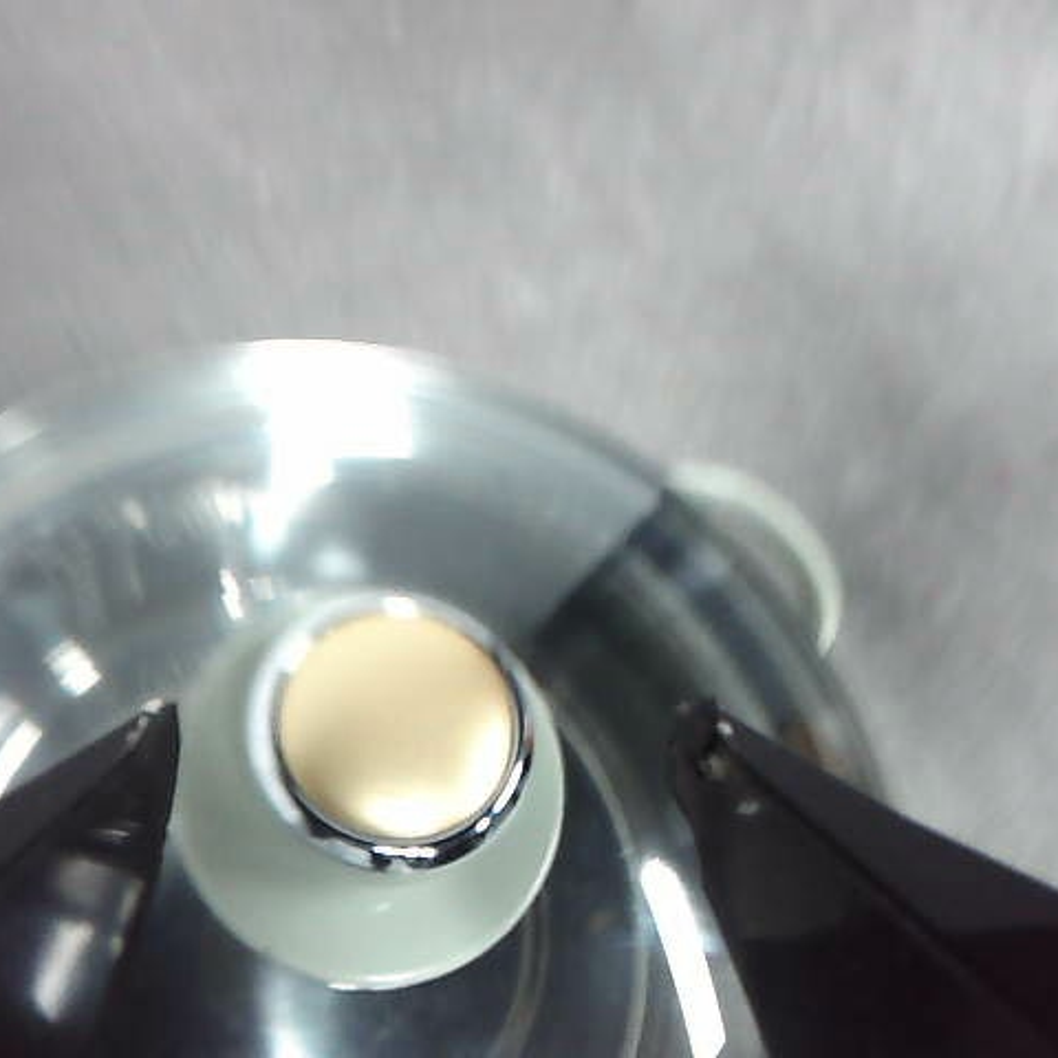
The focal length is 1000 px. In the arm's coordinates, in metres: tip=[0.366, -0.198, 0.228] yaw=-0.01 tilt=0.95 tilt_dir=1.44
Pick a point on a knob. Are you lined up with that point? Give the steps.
Knob: at (395, 739)
Going straight down, the gripper lands at: (402, 796)
Error right in the image ≈ -0.001 m
Error up in the image ≈ 0.009 m
Image right, in the arm's axes = (cos(yaw), sin(yaw)) = (cos(-0.01), sin(-0.01)) = (1.000, -0.010)
Image up, in the arm's axes = (-sin(yaw), cos(yaw)) = (0.010, 1.000)
Move = error right × image right + error up × image up = -0.001 × (1.000, -0.010) + 0.009 × (0.010, 1.000) = (-0.001, 0.009) m
Target = tip + move = (0.366, -0.198) + (-0.001, 0.009) = (0.365, -0.189) m
Distance to move = √((-0.001)² + 0.009²) = 0.009 m
Lined up (within 0.02 m)? 0.009 < 0.02, so yes
